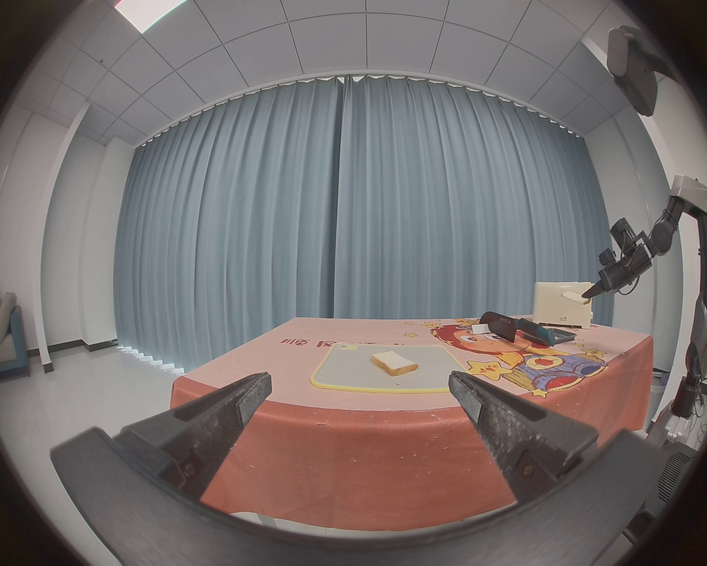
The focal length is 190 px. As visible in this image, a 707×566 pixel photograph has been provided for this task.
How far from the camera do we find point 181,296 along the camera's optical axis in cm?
135.2

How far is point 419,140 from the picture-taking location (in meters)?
1.227

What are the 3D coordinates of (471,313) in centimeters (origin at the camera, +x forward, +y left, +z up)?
(120.9, -84.1, -22.0)

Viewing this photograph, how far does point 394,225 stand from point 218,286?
4.624 ft

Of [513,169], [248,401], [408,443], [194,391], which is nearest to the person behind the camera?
[248,401]

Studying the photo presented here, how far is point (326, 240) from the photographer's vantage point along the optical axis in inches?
48.89

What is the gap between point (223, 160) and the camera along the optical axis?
4.344 feet

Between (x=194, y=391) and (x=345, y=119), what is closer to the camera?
(x=194, y=391)

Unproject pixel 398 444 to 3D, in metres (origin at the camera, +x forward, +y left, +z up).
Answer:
(0.166, -0.050, -0.177)

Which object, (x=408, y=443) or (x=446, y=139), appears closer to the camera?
(x=408, y=443)

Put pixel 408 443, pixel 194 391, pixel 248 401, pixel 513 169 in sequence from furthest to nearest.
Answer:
pixel 513 169 → pixel 194 391 → pixel 408 443 → pixel 248 401

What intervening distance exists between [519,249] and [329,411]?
167.9 centimetres

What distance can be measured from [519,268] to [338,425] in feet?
5.399

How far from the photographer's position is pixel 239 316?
1.332m

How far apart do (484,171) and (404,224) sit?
835 millimetres

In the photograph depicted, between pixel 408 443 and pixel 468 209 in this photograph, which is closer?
pixel 408 443

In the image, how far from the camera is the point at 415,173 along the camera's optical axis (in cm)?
124.1

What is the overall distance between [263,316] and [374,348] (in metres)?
1.152

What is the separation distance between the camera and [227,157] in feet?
4.372

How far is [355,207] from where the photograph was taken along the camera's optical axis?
1277 mm

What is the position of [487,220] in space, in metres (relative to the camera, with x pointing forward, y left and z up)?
(1.204, -1.005, 0.467)

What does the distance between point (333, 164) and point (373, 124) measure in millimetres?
495

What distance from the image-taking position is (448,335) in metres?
0.503
